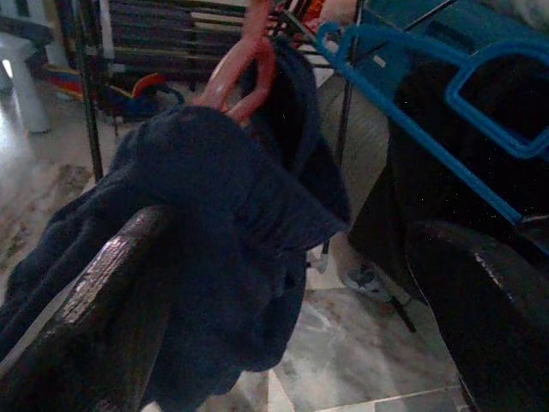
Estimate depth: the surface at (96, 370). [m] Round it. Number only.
0.06
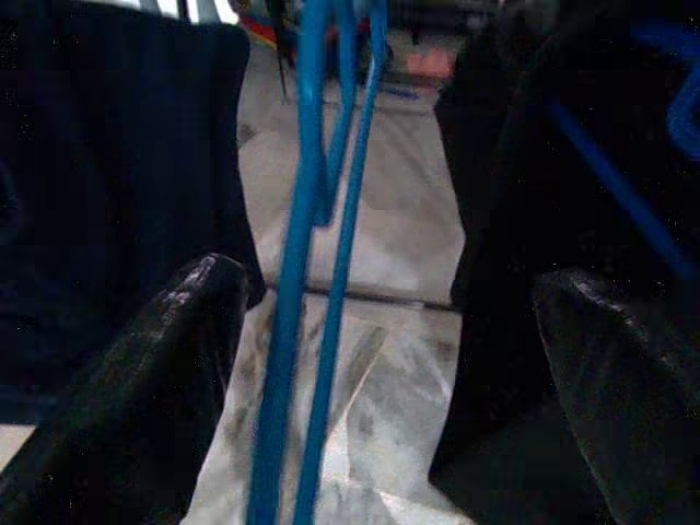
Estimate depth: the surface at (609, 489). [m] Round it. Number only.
0.07
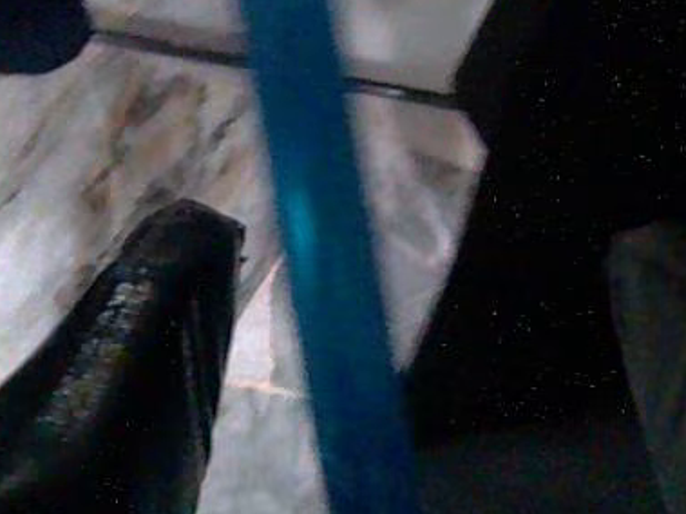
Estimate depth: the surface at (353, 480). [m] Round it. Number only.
0.08
